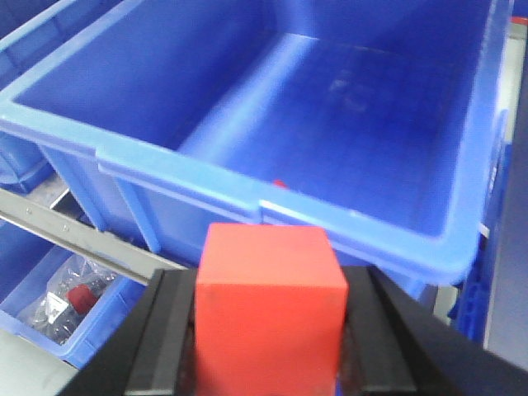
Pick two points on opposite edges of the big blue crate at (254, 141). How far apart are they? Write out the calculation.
Real size ≈ 31.7 cm
Endpoints: (36, 141), (493, 141)
Apparent size = 493 − 36 = 457 px
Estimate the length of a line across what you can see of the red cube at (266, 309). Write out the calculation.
Real size ≈ 3.3 cm
Endpoints: (195, 309), (345, 309)
Apparent size = 345 − 195 = 150 px
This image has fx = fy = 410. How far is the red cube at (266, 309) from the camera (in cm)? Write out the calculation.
Distance from the camera = focal length × real size ÷ apparent size = 410 × 3.3 ÷ 150 = 9.0 cm
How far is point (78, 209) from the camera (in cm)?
46.5
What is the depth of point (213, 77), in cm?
57.8
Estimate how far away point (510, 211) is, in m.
0.407
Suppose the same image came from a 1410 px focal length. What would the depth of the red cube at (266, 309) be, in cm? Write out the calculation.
Distance from the camera = focal length × real size ÷ apparent size = 1410 × 3.3 ÷ 150 = 31.0 cm
